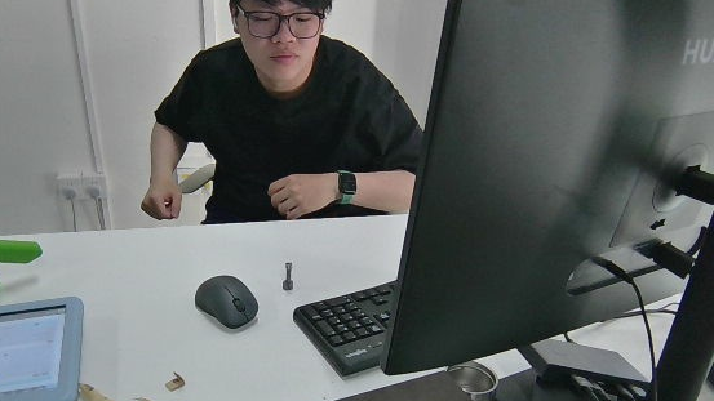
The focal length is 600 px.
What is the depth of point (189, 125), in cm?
119.7
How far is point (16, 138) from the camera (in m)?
2.101
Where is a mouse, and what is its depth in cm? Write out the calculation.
Position in the image: (221, 294)
Endpoints: (215, 318), (240, 282)
Apparent span = √((240 - 215)² + (318 - 282)²) = 44 px
Actual span ≈ 6.2 cm
Depth = focal length × actual span / apparent span = 600 × 6.2 / 44 = 84.5 cm
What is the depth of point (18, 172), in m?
2.164
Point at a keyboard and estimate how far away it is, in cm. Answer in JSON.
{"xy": [345, 325], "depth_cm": 77.8}
